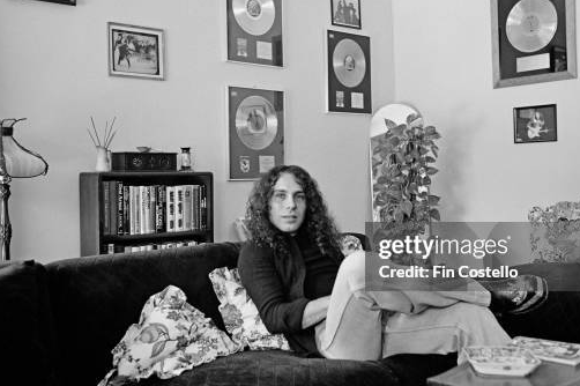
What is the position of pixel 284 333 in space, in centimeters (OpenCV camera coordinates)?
(-2, 52, 250)

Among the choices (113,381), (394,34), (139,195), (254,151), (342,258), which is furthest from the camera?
(394,34)

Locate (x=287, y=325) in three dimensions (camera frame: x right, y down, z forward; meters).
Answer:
(-0.01, 0.48, 2.42)

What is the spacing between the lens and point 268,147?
430cm

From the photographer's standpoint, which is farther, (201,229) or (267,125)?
(267,125)

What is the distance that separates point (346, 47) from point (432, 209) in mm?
1315

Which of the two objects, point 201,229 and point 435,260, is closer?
point 201,229

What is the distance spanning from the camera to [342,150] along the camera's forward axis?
4731 millimetres

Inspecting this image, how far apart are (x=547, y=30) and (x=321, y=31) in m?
1.48

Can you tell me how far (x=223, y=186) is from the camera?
13.4 feet

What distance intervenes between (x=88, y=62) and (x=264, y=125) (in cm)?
120

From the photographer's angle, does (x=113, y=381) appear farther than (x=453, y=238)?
No

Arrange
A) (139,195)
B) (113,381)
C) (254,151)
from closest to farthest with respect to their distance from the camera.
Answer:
1. (113,381)
2. (139,195)
3. (254,151)

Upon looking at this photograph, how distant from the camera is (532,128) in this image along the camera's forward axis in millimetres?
4293

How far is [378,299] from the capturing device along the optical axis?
2295mm

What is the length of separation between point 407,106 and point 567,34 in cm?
112

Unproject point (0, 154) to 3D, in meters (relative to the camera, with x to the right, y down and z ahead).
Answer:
(-1.23, -0.16, 2.85)

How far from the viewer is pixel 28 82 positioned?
130 inches

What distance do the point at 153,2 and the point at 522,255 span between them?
2755mm

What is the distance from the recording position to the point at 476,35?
180 inches

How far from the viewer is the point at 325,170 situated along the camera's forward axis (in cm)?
462

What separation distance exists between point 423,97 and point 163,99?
2.05 metres

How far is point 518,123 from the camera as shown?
4360mm
